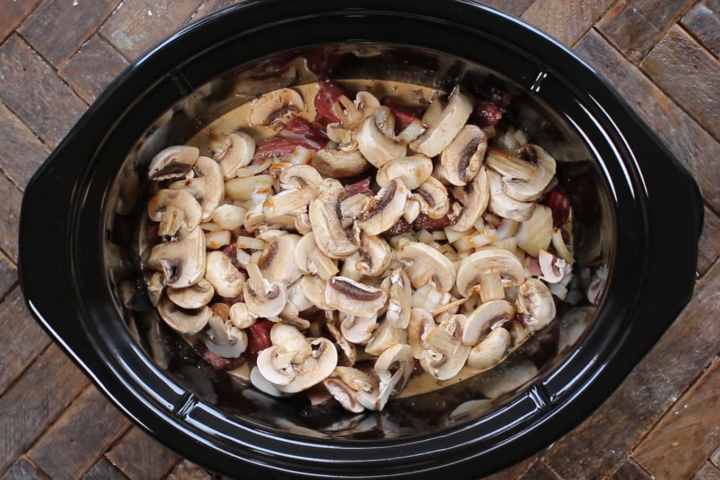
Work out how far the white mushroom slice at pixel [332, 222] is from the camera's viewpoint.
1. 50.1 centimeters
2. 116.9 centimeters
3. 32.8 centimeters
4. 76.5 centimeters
1
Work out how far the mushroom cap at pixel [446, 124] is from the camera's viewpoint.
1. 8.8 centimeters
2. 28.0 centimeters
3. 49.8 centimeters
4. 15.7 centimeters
3
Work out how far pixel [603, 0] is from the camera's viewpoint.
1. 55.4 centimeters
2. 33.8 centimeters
1
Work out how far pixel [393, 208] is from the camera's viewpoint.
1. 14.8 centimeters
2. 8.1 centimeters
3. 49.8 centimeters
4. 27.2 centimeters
3
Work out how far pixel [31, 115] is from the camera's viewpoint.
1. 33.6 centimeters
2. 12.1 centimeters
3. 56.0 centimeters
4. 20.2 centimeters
3
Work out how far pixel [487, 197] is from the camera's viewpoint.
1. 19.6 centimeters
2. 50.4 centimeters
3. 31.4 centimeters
2
